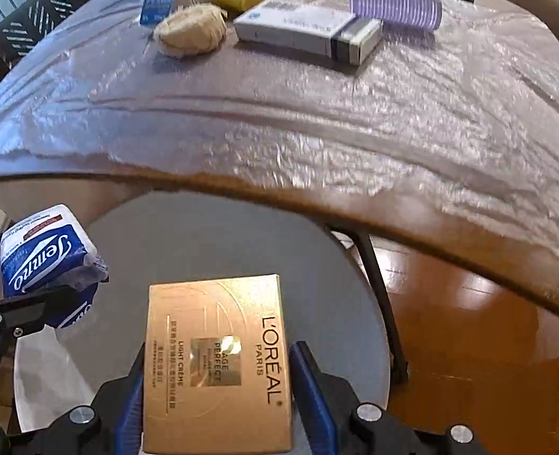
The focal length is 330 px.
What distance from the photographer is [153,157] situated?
0.163 m

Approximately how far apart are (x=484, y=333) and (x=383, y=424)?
3.382 feet

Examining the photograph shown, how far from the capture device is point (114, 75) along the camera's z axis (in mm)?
214

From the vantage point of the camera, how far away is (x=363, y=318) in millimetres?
182

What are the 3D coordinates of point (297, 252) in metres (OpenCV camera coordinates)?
(0.011, 0.016, 0.208)

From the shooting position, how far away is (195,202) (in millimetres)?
234

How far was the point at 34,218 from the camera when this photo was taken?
0.148m

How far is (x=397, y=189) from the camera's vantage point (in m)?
0.139

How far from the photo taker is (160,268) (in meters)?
0.236

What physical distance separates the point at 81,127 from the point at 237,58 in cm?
11.5

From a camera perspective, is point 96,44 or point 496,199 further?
point 96,44

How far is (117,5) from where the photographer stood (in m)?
0.321

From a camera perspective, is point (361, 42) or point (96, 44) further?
point (96, 44)

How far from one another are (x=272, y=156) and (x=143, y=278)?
5.97 inches

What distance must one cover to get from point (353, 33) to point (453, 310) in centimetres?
93.7

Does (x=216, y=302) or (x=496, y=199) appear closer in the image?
(x=216, y=302)

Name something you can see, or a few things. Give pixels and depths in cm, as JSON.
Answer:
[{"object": "plastic-covered wooden worktop", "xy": [295, 129], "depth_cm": 16.0}]

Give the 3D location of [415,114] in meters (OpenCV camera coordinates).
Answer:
(0.075, -0.063, 0.160)
